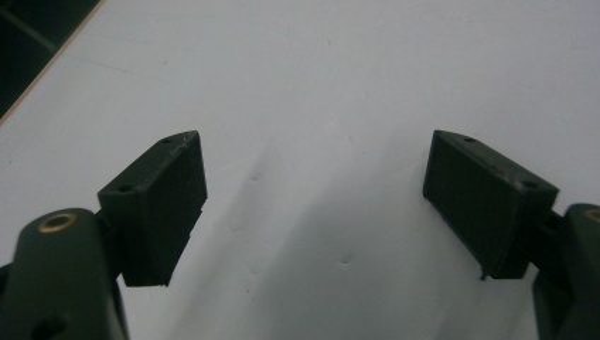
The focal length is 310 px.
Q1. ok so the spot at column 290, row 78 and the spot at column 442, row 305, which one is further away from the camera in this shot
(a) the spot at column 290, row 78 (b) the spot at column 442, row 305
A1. a

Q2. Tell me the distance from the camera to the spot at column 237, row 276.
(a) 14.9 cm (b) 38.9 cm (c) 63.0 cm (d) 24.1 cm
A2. a

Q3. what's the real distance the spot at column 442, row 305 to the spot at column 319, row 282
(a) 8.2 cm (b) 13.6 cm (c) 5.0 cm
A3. c

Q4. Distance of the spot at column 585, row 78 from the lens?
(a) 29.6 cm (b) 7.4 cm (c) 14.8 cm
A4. c

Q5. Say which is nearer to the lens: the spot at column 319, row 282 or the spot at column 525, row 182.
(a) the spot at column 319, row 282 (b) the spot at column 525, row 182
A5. b

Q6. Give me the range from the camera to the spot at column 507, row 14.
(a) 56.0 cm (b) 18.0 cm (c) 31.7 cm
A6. b

